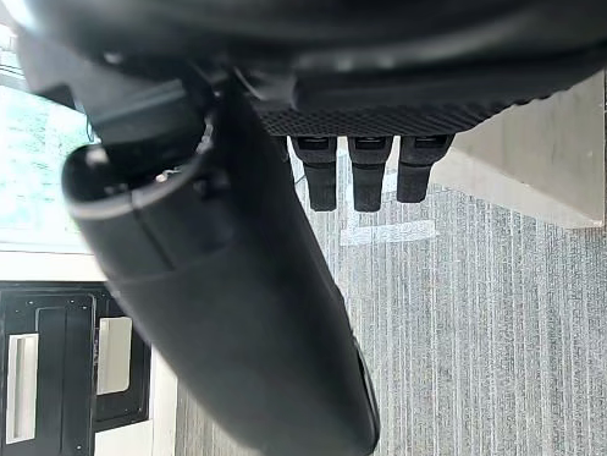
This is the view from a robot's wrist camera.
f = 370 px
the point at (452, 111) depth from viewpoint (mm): 75
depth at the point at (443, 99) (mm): 58
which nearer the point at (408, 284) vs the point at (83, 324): point at (408, 284)
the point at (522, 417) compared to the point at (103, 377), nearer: point at (522, 417)
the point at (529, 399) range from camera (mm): 594
